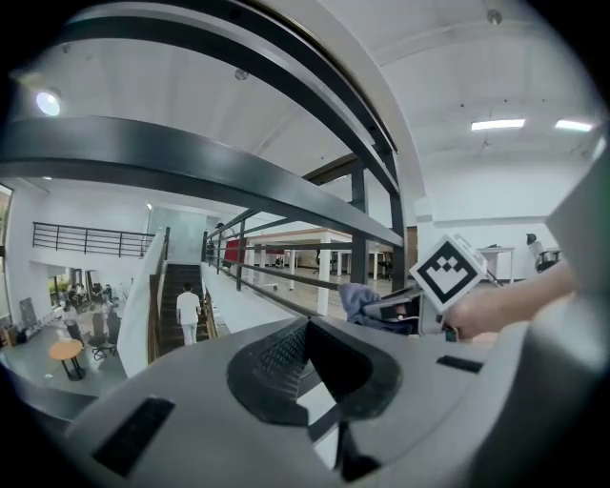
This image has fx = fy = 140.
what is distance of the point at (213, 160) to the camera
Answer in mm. 143 mm.
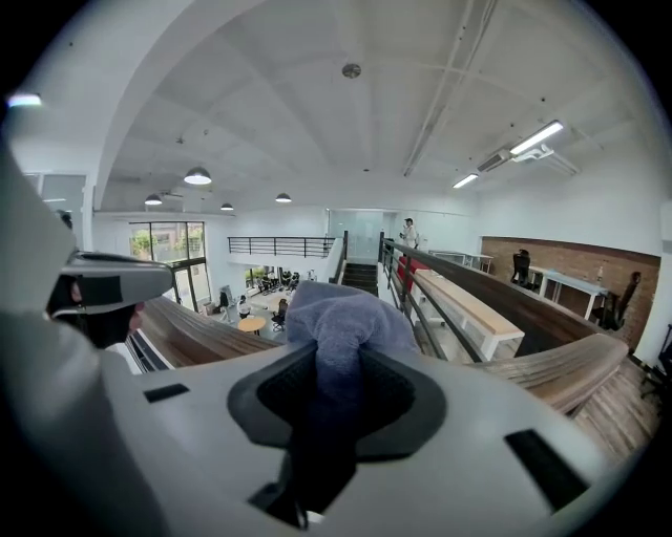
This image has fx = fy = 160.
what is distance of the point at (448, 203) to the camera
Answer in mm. 4966 mm.
